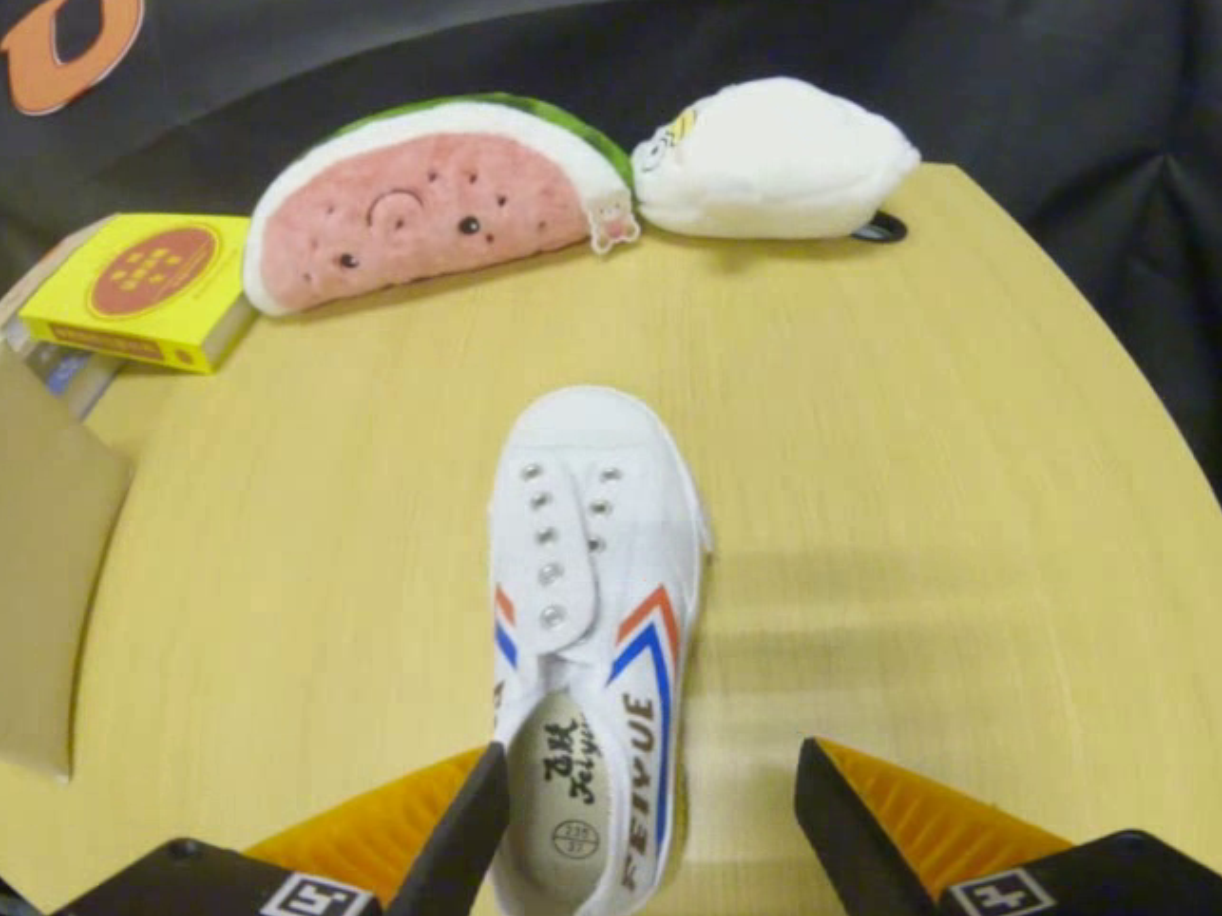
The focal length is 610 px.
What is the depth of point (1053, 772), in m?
0.165
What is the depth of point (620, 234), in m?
0.396
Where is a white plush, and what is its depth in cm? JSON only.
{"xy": [772, 156], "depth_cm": 31.7}
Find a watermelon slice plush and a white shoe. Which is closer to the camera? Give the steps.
Watermelon slice plush: at (428, 200), depth: about 33.4 cm
White shoe: at (588, 647), depth: about 17.3 cm
Comparison: 17.3 < 33.4
Answer: white shoe
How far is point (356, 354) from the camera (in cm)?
37.0
